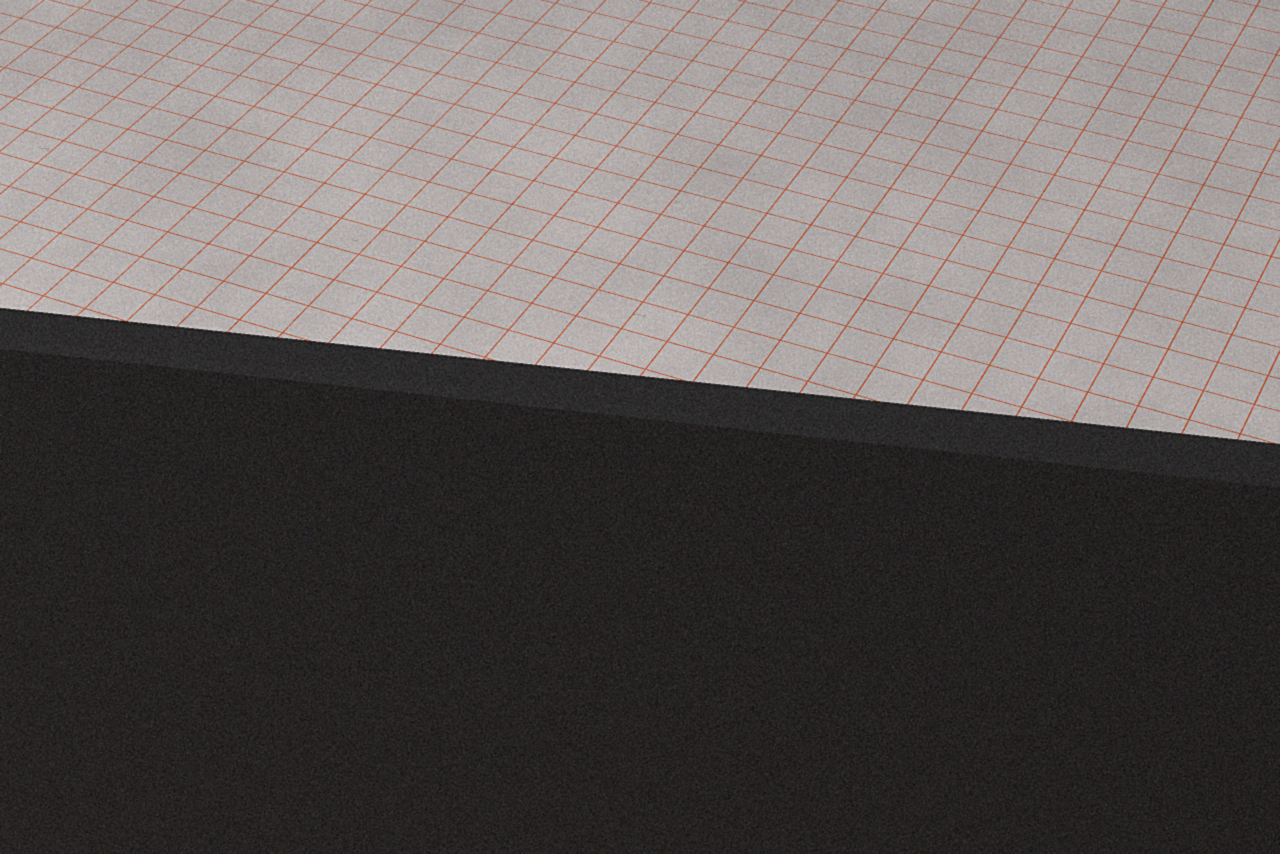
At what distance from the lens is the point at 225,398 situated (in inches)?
14.44

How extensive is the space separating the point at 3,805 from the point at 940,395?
0.339 m

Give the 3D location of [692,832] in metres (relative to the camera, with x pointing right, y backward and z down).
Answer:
(0.008, -0.419, 0.063)

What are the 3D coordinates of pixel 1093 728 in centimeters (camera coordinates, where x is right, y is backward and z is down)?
(6.5, -38.4, 4.3)

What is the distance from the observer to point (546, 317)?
2.451ft

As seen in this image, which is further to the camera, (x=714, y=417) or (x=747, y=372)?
(x=747, y=372)

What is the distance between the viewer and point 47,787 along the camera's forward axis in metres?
0.440

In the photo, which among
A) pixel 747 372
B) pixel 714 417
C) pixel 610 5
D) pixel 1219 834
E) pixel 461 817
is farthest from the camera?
pixel 610 5

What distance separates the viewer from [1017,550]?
1.185 ft

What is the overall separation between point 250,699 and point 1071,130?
47.2 centimetres

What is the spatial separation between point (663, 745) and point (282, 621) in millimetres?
60

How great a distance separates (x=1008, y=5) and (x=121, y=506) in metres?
0.556

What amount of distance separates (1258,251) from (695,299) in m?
0.165

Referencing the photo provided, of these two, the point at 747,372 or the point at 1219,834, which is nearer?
the point at 1219,834

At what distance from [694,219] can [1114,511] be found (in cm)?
44.1

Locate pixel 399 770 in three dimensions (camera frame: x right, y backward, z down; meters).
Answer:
(-0.038, -0.420, 0.054)

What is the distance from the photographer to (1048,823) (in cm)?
40.2

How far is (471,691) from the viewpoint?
15.87 inches

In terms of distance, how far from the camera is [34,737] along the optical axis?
0.431 m

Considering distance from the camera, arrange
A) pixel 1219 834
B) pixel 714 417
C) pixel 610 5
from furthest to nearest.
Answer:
pixel 610 5 > pixel 1219 834 > pixel 714 417

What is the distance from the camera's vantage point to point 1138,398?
71.9cm

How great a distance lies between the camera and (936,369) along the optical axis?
0.729 meters
